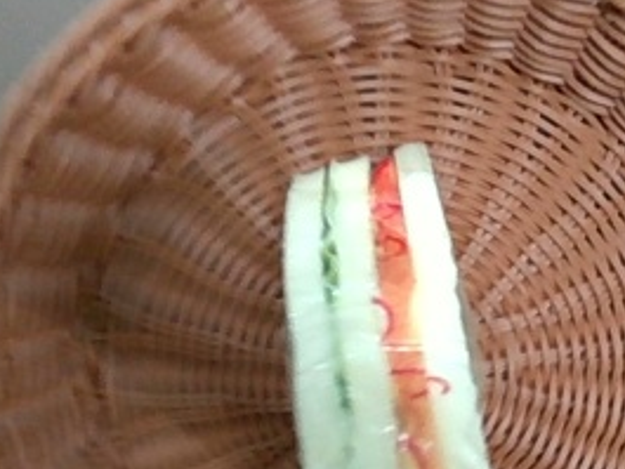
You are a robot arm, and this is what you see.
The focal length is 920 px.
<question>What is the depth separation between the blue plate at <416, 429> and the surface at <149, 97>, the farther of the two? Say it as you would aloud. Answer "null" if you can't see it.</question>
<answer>null</answer>
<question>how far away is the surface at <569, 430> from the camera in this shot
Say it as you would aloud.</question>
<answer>thirty-two centimetres</answer>
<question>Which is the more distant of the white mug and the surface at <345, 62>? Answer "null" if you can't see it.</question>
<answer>null</answer>
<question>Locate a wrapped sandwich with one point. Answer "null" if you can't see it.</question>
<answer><390, 413></answer>
